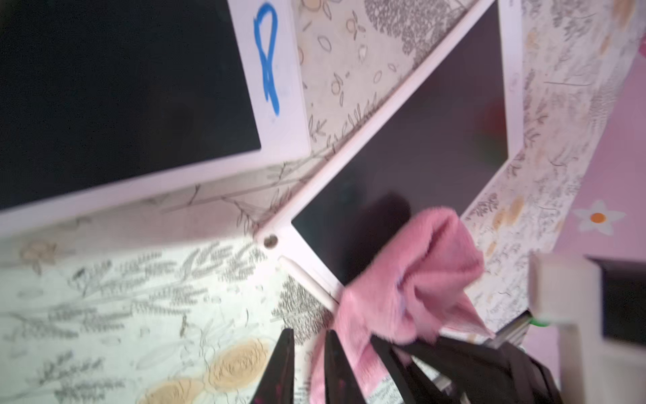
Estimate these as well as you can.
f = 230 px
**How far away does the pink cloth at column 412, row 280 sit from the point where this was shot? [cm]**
The pink cloth at column 412, row 280 sits about 16.5 centimetres away.

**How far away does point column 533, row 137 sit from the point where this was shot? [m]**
Its depth is about 0.252 metres.

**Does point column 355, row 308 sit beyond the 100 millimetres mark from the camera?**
Yes.

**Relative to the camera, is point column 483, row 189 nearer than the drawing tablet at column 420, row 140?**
No.

